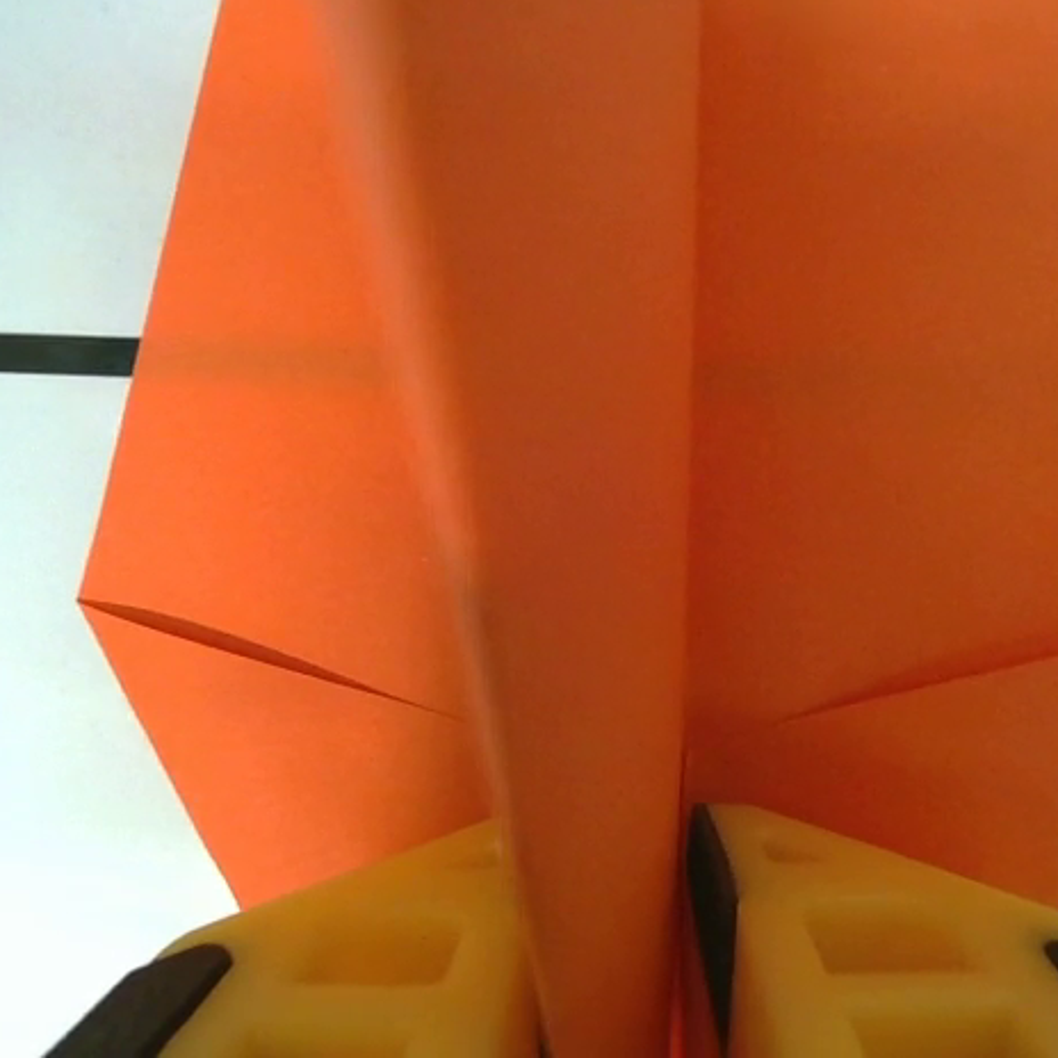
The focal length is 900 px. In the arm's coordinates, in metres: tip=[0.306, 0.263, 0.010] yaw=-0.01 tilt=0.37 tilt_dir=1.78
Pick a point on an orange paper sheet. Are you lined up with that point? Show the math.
Orange paper sheet: at (844, 254)
Spot straight below the gripper: (632, 852)
Gap right in the image ~ 0.020 m
Gap up in the image ~ 0.058 m
Image right, in the arm's axes = (cos(yaw), sin(yaw)) = (cos(-0.01), sin(-0.01)) = (1.000, -0.010)
Image up, in the arm's axes = (-sin(yaw), cos(yaw)) = (0.010, 1.000)
Move = gap right * image right + gap up * image up = 0.020 * (1.000, -0.010) + 0.058 * (0.010, 1.000) = (0.021, 0.058) m
New position = tip + move = (0.306, 0.263) + (0.021, 0.058) = (0.327, 0.321) m
Length of the move = sqrt(0.021**2 + 0.058**2) = 0.062 m
Lined up (within 0.02 m)? 0.062 >= 0.02, so no
